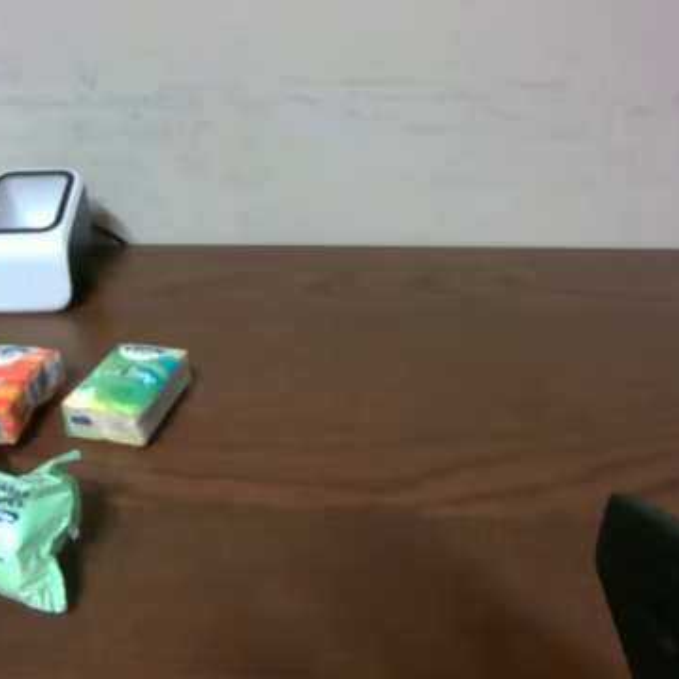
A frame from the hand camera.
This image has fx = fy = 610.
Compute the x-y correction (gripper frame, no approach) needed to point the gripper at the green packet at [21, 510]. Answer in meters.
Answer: Left: 0.110 m and down: 0.107 m.
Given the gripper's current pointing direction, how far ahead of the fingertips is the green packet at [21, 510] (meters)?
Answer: 0.137 m.
